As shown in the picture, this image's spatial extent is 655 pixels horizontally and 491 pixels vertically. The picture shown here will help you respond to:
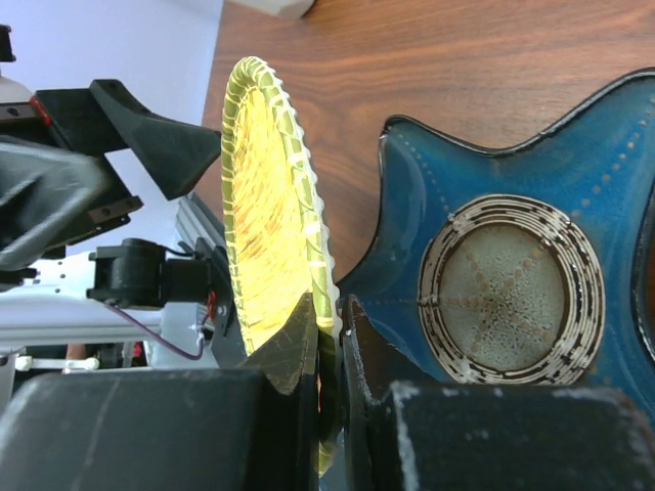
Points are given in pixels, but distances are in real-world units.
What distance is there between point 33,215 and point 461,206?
0.736 feet

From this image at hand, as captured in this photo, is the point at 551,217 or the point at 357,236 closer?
the point at 551,217

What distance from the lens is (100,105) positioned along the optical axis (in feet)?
0.952

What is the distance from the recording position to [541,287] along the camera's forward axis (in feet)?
0.602

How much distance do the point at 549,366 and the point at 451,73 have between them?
179 millimetres

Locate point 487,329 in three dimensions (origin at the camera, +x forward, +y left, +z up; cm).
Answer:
(20.7, -7.8, -4.0)

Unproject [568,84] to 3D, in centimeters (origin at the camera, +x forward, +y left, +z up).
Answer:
(18.8, -11.0, 7.9)

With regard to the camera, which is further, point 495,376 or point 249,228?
point 249,228

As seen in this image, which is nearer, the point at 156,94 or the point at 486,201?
the point at 486,201

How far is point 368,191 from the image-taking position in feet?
1.018

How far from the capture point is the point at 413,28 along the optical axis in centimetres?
28.0

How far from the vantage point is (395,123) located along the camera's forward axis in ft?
0.756

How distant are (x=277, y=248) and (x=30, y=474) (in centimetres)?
17.3

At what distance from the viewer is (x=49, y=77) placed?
2.090 ft

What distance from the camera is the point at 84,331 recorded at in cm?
76.1

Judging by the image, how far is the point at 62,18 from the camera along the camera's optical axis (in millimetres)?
617

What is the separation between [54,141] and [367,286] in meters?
0.233

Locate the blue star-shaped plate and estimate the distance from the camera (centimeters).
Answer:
(501, 286), 20.1 centimeters
